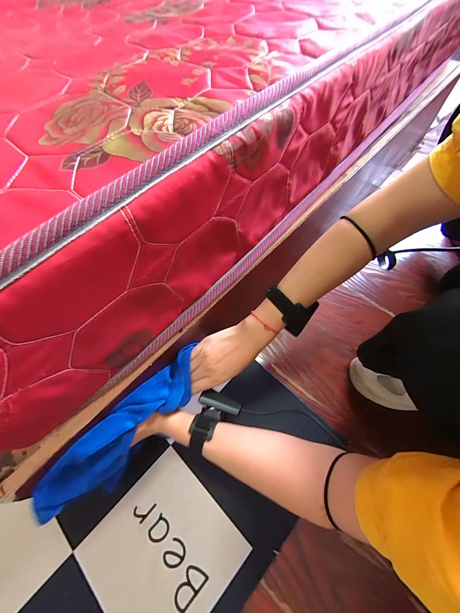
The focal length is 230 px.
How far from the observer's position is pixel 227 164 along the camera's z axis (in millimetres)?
244

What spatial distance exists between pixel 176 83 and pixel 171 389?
0.401 metres

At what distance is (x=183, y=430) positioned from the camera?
13.37 inches

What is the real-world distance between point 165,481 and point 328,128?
2.209 feet

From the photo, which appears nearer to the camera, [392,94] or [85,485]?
[85,485]

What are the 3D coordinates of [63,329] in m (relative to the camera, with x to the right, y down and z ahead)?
(-0.145, 0.020, 0.204)

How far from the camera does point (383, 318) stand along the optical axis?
582mm

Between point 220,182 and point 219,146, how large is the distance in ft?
0.104

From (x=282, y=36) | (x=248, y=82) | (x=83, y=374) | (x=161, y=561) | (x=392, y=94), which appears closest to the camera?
(x=83, y=374)

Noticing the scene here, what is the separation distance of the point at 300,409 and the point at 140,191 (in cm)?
49.4

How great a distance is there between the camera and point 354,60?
0.327m

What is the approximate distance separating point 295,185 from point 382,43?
0.789 ft

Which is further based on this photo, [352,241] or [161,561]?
[161,561]

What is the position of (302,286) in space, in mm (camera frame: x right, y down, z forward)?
(103, -28, 330)

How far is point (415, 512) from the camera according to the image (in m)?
0.164

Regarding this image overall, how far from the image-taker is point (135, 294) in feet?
0.807

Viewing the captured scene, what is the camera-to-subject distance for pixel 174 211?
22.3 centimetres

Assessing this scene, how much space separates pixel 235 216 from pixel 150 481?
501 millimetres

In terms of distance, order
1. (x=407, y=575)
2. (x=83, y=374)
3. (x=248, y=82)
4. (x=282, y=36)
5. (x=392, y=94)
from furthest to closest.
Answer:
(x=392, y=94)
(x=282, y=36)
(x=248, y=82)
(x=83, y=374)
(x=407, y=575)

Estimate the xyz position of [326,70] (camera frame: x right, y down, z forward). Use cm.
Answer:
(12.5, -30.5, 30.2)

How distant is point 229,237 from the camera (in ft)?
1.081

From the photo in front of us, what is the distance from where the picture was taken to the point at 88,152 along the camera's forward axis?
224 mm

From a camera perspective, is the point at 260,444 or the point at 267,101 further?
the point at 260,444
